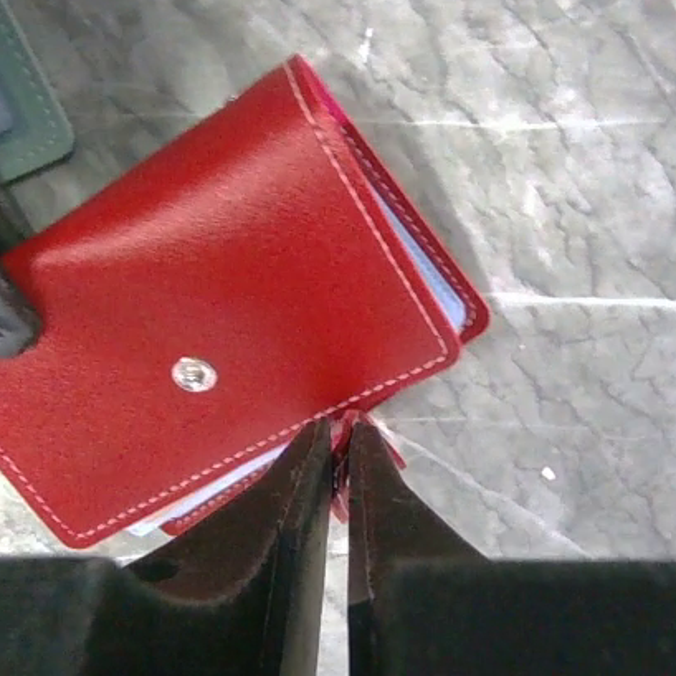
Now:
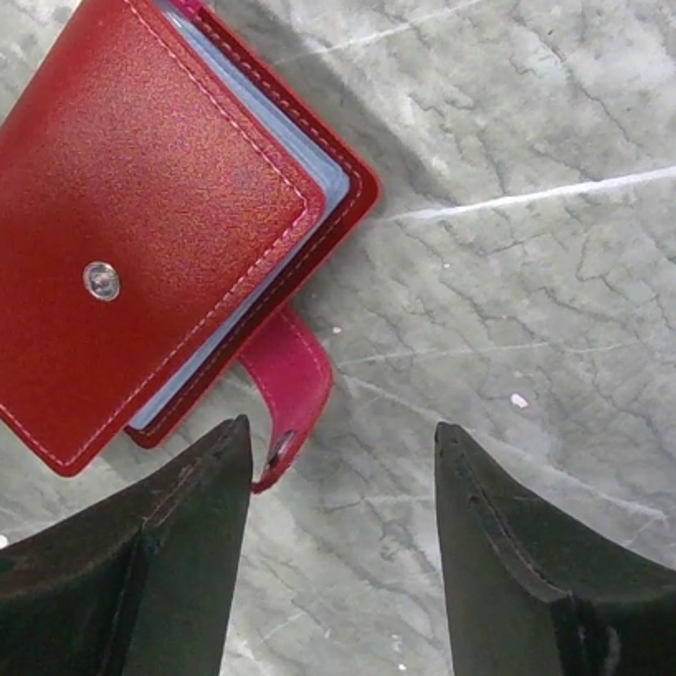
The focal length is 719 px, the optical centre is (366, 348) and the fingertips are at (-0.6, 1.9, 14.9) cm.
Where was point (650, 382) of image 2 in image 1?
[661, 471]
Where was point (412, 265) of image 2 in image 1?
[490, 340]
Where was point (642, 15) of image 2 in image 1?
out of view
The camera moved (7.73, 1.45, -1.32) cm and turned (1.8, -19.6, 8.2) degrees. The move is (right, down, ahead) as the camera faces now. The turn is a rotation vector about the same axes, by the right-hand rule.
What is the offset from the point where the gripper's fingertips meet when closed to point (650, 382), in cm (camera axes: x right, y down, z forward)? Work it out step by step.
Same point in image 1: (661, 471)
Lens distortion: small
Corrected for the turn = (661, 471) rotated by (-1.8, 19.6, -8.2) degrees = (1036, 453)
Disparity in x = 1036 - 650 = 386 px
Pixels from centre = 1036 - 366 = 670 px
Depth = (focal length * move right - pixels from centre * move ahead) / disparity = (719 * 7.73 - 670 * (-1.32)) / 386 = (5557.87 - (-884.4)) / 386 = 6442.27 / 386 = 16.7 cm
Right of the camera = (x - centre x) * depth / focal length = (650 - 366) * 16.7 / 719 = 6.6 cm
Down from the camera = (y - centre y) * depth / focal length = (382 - 348) * 16.7 / 719 = 0.8 cm
Offset = (right, down, depth) - fingertips = (6.6, 0.8, 16.7) - (-0.6, 1.9, 14.9) = (7.2, -1.1, 1.8) cm
Is that point where the fingertips would close? no
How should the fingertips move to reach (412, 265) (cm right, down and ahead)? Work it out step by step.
Same point in image 1: (490, 340)
Lens distortion: small
Corrected for the turn = (490, 340) rotated by (-1.8, 19.6, -8.2) degrees = (769, 324)
Disparity in x = 769 - 412 = 357 px
Pixels from centre = 769 - 366 = 403 px
Depth = (focal length * move right - pixels from centre * move ahead) / disparity = (719 * 7.73 - 403 * (-1.32)) / 357 = (5557.87 - (-531.96)) / 357 = 6089.83 / 357 = 17.1 cm
Right of the camera = (x - centre x) * depth / focal length = (412 - 366) * 17.1 / 719 = 1.1 cm
Down from the camera = (y - centre y) * depth / focal length = (265 - 348) * 17.1 / 719 = -2.0 cm
Offset = (right, down, depth) - fingertips = (1.1, -2.0, 17.1) - (-0.6, 1.9, 14.9) = (1.7, -3.9, 2.2) cm
Is that point where the fingertips would close? no
